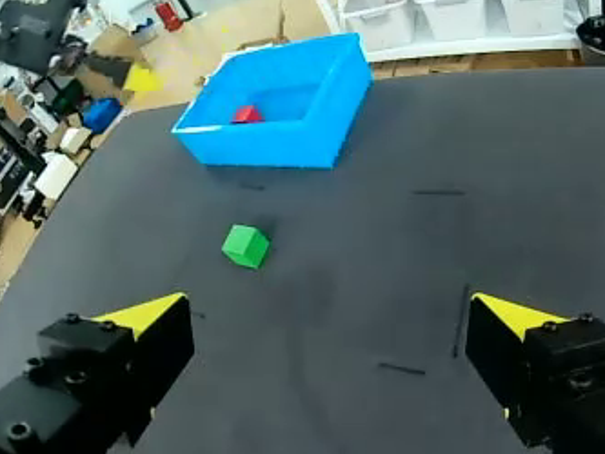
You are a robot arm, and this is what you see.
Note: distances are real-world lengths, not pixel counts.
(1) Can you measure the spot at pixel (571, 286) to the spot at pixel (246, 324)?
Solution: 27.5 cm
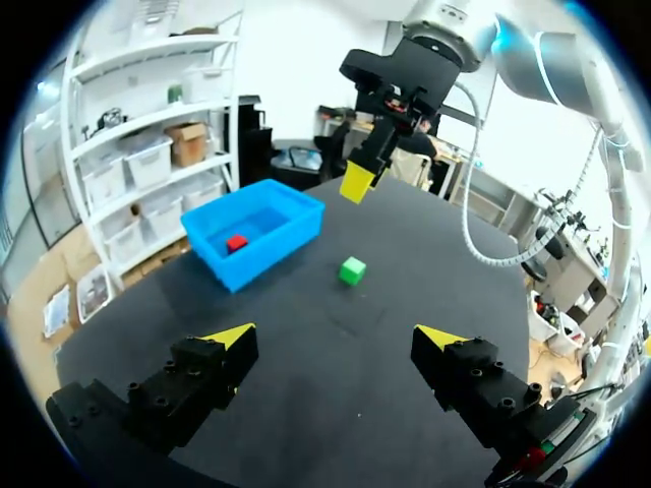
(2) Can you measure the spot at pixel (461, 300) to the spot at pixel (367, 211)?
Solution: 32.4 cm
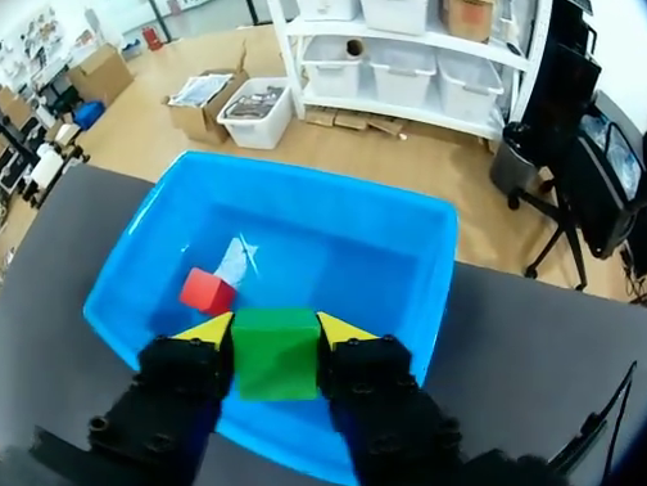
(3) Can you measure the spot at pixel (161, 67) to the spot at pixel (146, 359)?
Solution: 325.1 cm
